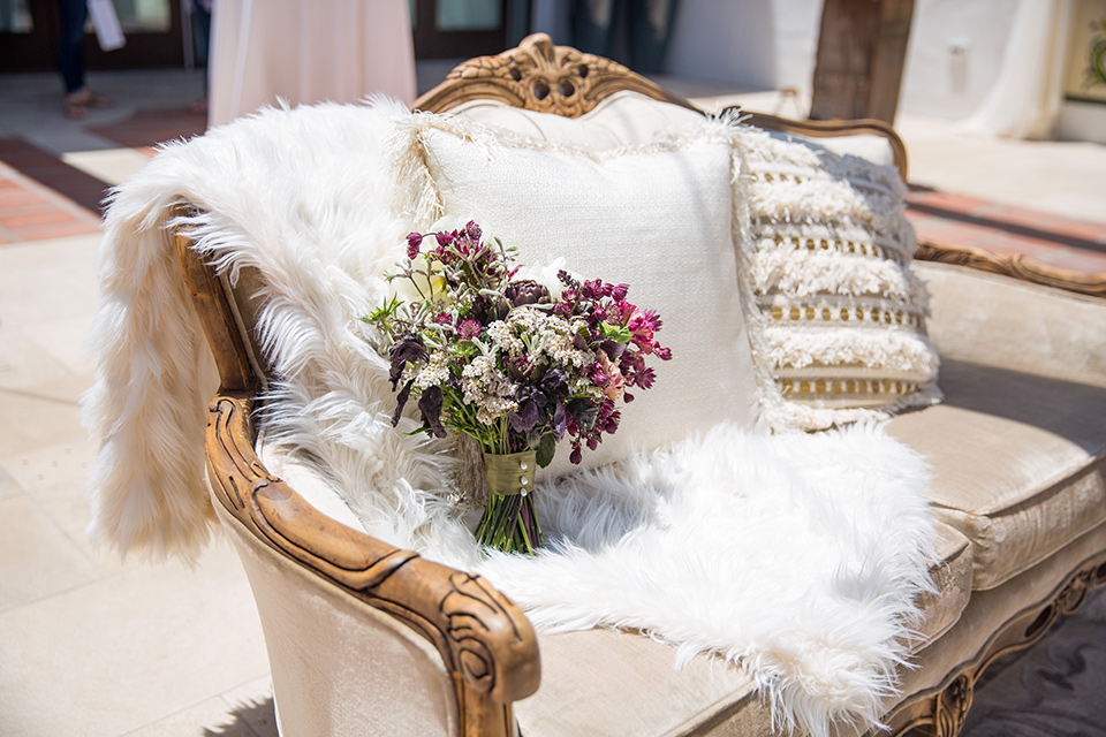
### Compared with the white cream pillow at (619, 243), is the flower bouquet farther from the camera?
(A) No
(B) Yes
A

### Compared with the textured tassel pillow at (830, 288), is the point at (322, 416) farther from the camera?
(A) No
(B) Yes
A

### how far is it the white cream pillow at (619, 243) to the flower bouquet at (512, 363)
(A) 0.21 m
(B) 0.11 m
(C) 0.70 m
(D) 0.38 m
D

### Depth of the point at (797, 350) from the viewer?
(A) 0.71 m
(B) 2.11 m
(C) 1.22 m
B

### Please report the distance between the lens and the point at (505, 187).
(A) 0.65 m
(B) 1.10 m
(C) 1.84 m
C

